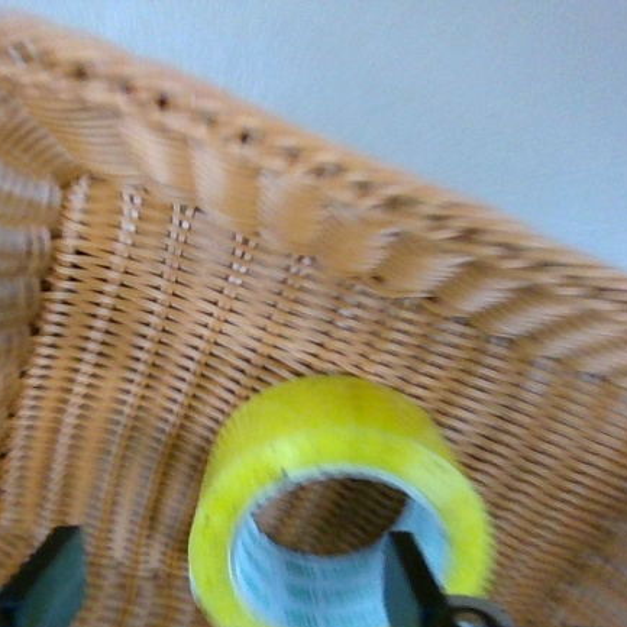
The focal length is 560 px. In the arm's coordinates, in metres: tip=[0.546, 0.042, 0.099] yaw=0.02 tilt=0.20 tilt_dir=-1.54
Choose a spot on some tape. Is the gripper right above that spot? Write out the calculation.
Tape: pixel (304, 614)
Going straight down, the gripper lands at: (240, 495)
Gap right in the image ≈ 0.025 m
Gap up in the image ≈ -0.067 m
Image right, in the arm's axes = (cos(yaw), sin(yaw)) = (cos(0.02), sin(0.02)) = (1.000, 0.020)
Image up, in the arm's axes = (-sin(yaw), cos(yaw)) = (-0.020, 1.000)
Move = gap right · image right + gap up · image up = 0.025 · (1.000, 0.020) + (-0.067) · (-0.020, 1.000) = (0.026, -0.067) m
Target = tip + move = (0.546, 0.042) + (0.026, -0.067) = (0.572, -0.025) m
Length of the move = √(0.026² + (-0.067)²) = 0.072 m
Lined up (within 0.02 m)? 0.072 ≥ 0.02, so no
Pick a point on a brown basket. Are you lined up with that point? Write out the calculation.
Brown basket: pixel (118, 252)
Going straight down, the gripper lands at: (240, 495)
Gap right in the image ≈ -0.047 m
Gap up in the image ≈ 0.082 m
Image right, in the arm's axes = (cos(yaw), sin(yaw)) = (cos(0.02), sin(0.02)) = (1.000, 0.020)
Image up, in the arm's axes = (-sin(yaw), cos(yaw)) = (-0.020, 1.000)
Move = gap right · image right + gap up · image up = -0.047 · (1.000, 0.020) + 0.082 · (-0.020, 1.000) = (-0.049, 0.081) m
Target = tip + move = (0.546, 0.042) + (-0.049, 0.081) = (0.497, 0.123) m
Length of the move = √((-0.049)² + 0.081²) = 0.095 m
Lined up (within 0.02 m)? 0.095 ≥ 0.02, so no
